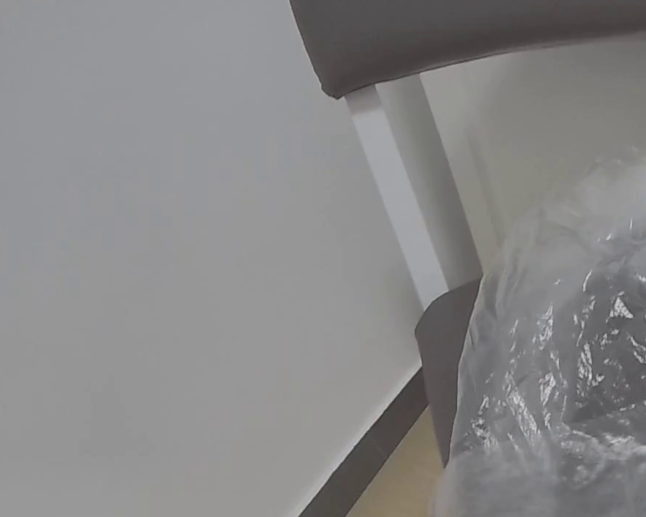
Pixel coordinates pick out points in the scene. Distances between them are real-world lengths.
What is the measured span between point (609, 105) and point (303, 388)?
616 mm

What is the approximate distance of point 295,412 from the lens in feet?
2.040

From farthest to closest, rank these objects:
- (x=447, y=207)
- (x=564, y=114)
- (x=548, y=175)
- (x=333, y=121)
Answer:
(x=333, y=121), (x=447, y=207), (x=548, y=175), (x=564, y=114)

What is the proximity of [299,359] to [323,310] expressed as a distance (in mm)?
98

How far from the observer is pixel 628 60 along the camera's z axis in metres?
0.327

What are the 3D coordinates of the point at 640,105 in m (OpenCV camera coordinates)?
(0.341, -0.206, 0.338)

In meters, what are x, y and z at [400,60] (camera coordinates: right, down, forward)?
(0.046, -0.143, 0.266)

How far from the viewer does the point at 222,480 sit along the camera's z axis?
527mm

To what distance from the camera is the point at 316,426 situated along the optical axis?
2.100 feet

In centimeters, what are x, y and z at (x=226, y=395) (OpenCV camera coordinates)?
(-15.1, 19.3, 55.8)

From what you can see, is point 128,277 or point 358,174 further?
point 358,174

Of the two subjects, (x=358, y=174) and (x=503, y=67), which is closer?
(x=503, y=67)

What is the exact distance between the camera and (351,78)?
27.7cm

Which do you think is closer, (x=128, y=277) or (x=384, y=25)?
(x=384, y=25)

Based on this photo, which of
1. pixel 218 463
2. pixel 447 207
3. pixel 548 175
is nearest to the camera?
pixel 548 175

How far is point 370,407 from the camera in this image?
0.719 meters

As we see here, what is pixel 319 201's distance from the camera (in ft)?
2.288

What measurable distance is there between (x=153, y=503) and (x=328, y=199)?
0.550 metres

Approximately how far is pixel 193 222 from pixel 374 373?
1.405 feet

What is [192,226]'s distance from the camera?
0.560 m

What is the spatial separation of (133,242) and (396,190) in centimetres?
36.5

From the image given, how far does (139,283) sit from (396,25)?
42.3 centimetres

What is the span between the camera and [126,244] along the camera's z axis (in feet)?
1.653
